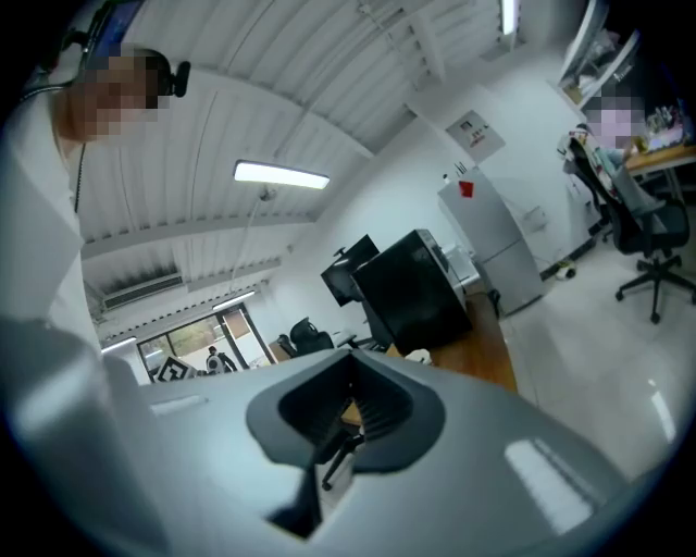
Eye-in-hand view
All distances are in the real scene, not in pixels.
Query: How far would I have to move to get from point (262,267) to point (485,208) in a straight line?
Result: 447 centimetres.
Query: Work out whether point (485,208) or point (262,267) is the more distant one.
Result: Point (262,267).
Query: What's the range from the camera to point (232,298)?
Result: 380 centimetres.
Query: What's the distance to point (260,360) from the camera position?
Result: 443 centimetres.
